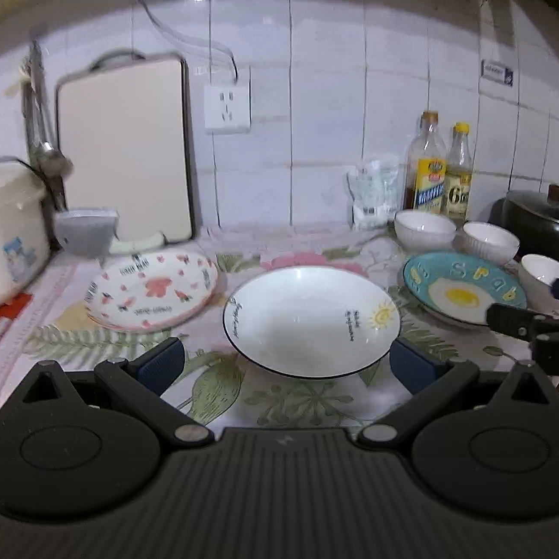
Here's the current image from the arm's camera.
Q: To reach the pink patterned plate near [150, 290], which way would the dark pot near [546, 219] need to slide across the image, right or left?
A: Left.
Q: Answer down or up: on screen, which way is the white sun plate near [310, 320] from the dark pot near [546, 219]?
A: Down.
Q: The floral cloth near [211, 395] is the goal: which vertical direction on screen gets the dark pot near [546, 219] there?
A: Down.
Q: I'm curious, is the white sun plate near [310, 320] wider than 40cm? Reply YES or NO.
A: NO.
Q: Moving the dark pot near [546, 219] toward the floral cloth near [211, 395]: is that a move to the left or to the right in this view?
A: Left.
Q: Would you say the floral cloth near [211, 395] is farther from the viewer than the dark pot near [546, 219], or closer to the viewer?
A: Closer.
